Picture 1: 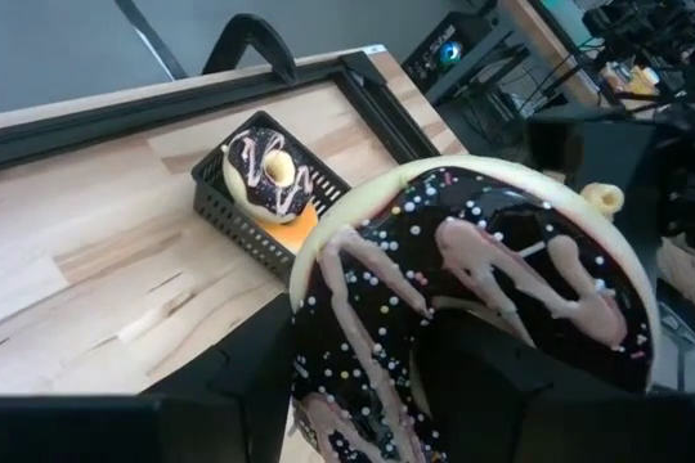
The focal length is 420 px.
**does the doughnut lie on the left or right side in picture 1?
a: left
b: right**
b

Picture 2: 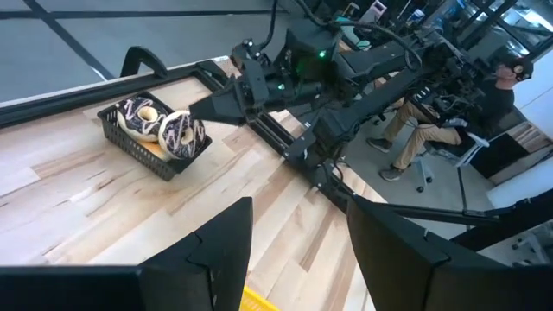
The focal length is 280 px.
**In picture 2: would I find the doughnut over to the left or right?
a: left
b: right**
a

